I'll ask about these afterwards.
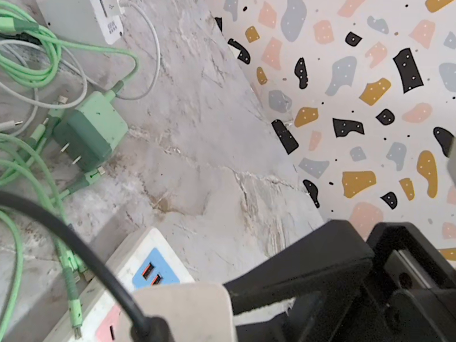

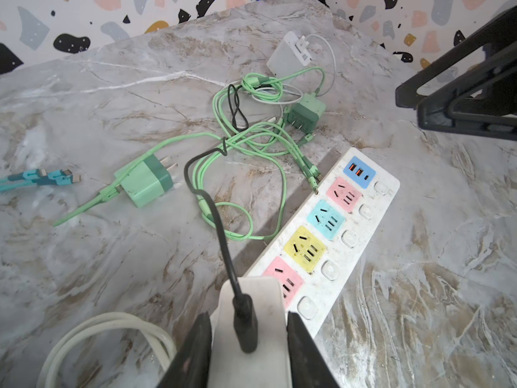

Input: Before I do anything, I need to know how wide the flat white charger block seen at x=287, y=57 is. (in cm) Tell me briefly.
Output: 5.5 centimetres, roughly.
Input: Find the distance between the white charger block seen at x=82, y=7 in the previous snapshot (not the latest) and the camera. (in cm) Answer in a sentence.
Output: I'd estimate 29.4 centimetres.
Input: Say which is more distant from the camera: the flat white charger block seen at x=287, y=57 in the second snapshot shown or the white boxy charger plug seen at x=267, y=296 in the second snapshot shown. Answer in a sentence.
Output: The flat white charger block is further.
